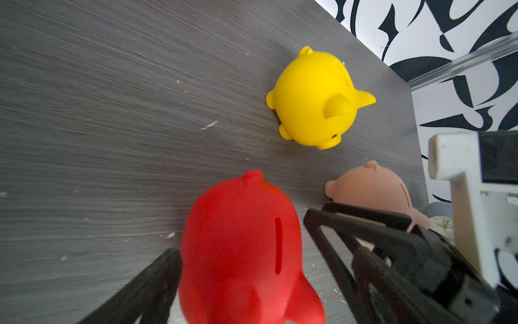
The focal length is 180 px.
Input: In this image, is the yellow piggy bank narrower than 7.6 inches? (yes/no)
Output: Yes
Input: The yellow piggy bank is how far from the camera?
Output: Approx. 8.1 inches
